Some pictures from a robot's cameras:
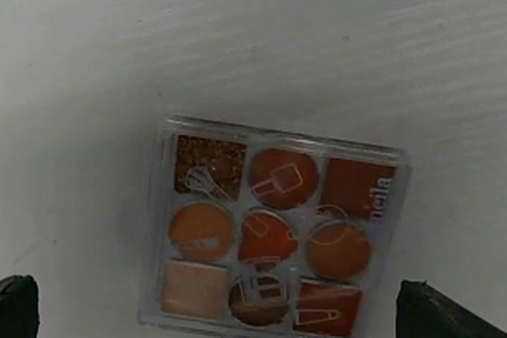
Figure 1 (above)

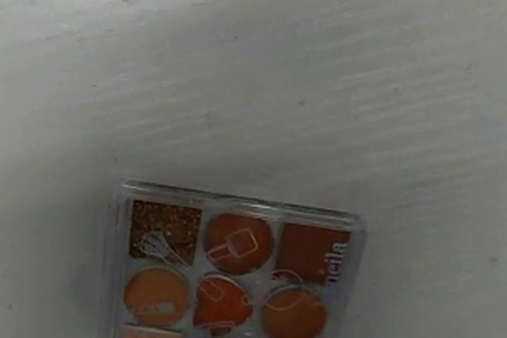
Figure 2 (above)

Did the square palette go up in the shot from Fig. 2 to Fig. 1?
yes

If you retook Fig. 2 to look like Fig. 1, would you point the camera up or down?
down

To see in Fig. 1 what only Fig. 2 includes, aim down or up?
up

